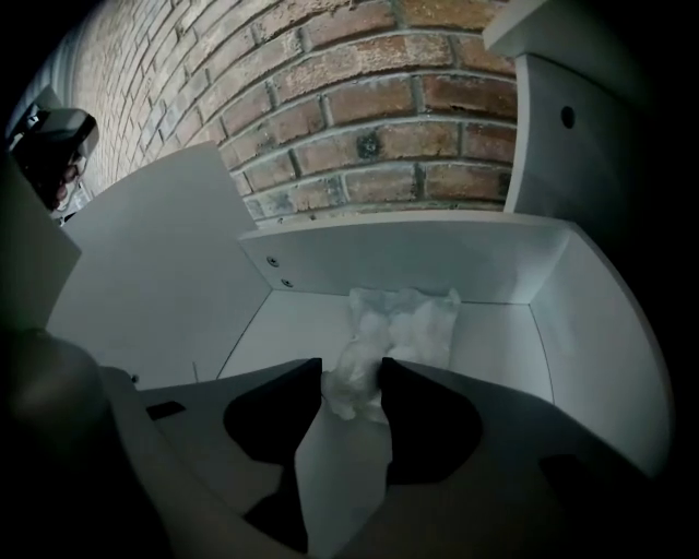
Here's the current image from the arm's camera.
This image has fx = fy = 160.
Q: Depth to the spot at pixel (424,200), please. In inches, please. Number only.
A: 8.8
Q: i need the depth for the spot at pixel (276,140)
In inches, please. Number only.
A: 8.0
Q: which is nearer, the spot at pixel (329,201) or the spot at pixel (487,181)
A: spot at pixel (487,181)
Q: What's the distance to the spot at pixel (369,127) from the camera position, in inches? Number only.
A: 6.7
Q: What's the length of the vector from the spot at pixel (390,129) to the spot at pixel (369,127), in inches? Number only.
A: 1.1
